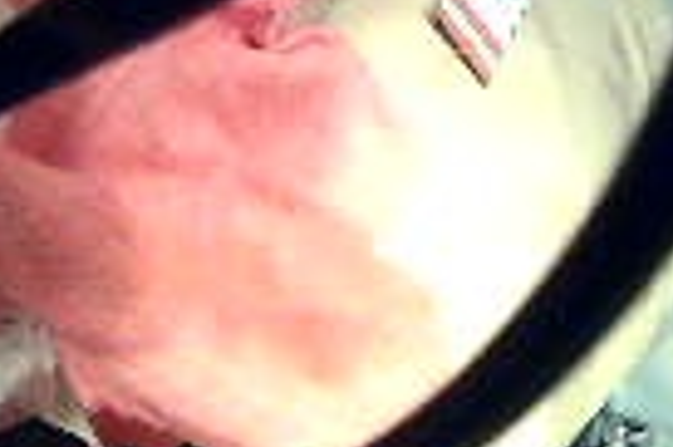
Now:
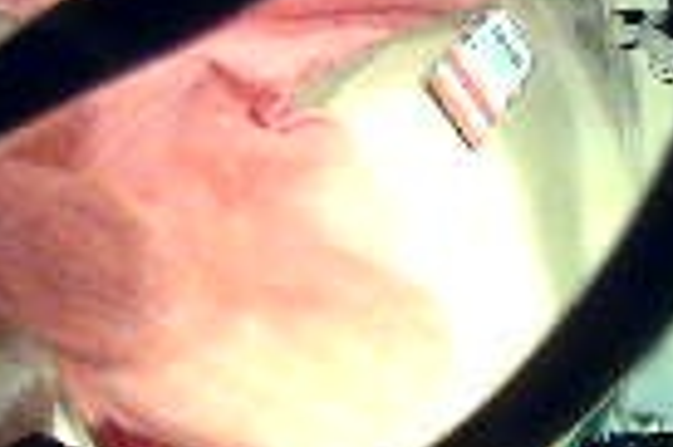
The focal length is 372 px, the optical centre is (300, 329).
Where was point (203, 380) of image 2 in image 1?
moved
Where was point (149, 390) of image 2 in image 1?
moved
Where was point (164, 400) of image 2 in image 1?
moved
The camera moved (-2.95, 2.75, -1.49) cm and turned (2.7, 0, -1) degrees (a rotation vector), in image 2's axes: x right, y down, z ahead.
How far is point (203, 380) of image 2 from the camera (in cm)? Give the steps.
In image 1: it moved, so can't triangulate
Depth by eye ≈ 11.4 cm
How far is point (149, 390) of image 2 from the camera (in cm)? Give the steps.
In image 1: it moved, so can't triangulate
Depth by eye ≈ 10.8 cm
